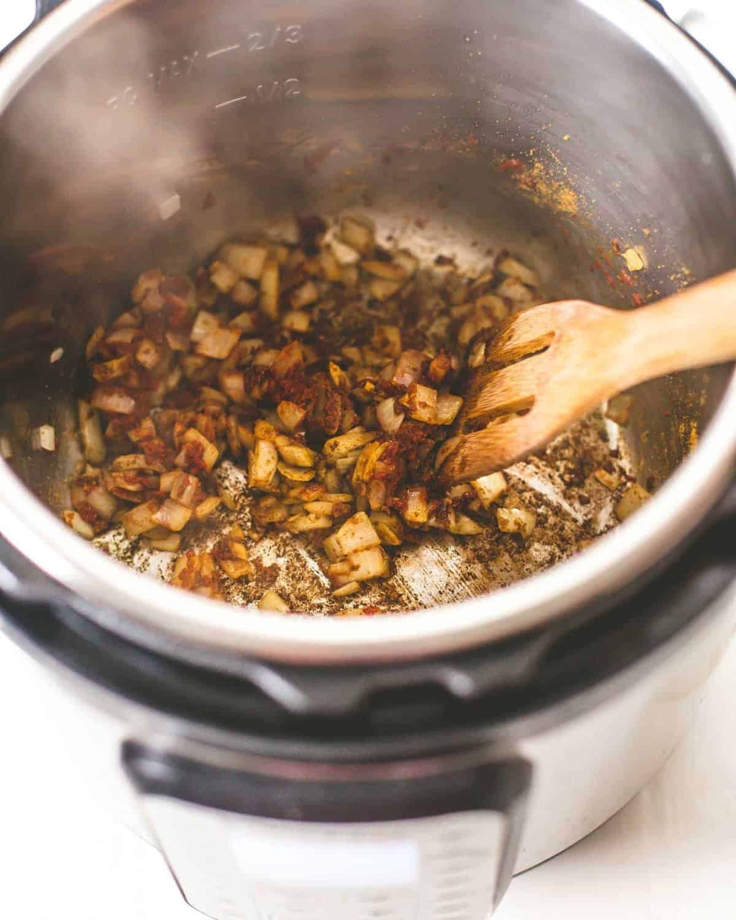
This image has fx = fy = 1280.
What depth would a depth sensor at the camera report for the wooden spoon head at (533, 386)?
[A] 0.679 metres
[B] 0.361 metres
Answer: B
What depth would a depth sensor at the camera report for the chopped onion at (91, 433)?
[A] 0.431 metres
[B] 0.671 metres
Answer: A
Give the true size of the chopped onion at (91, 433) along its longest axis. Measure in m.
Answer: 0.022 metres
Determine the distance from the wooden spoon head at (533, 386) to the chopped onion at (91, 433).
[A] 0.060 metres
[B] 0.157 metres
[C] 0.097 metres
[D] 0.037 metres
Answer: B
